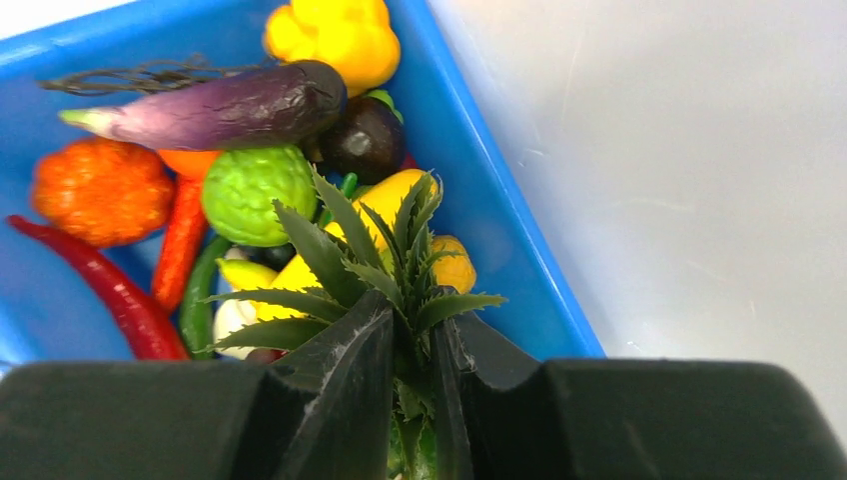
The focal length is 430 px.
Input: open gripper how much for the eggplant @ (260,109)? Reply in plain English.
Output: In reality, the eggplant @ (260,109) is 0.037 meters wide.
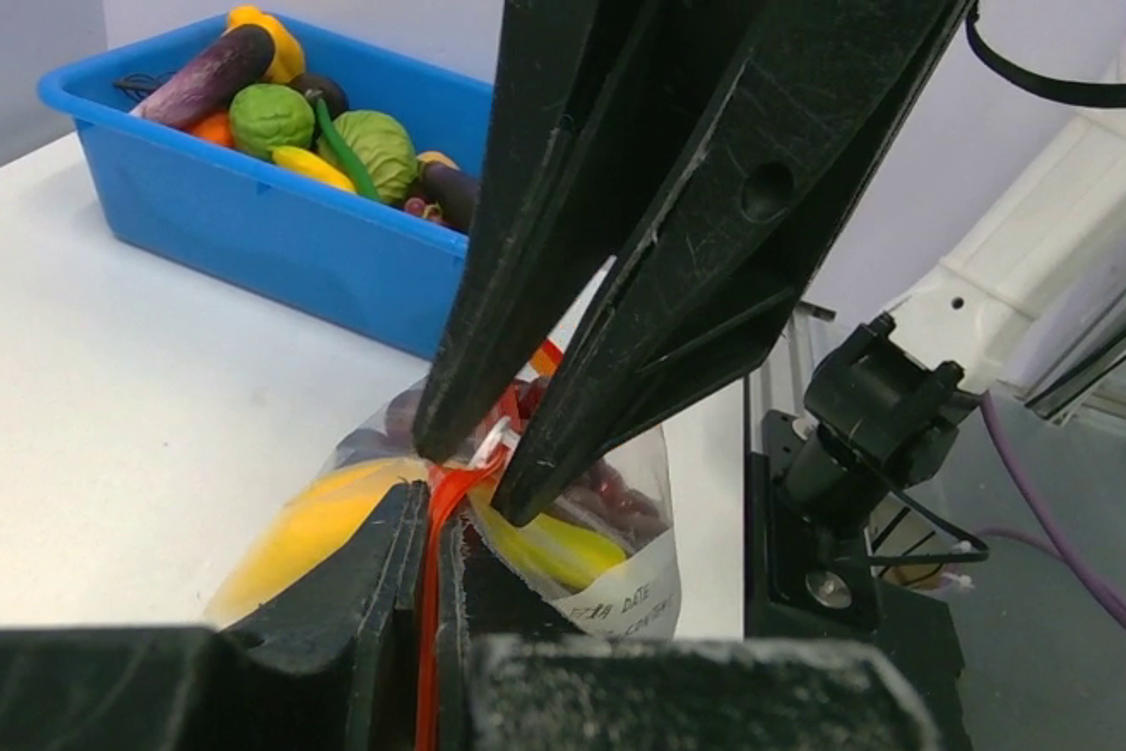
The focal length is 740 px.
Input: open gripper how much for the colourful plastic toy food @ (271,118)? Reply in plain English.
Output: In reality, the colourful plastic toy food @ (271,118) is 0.066 meters wide.
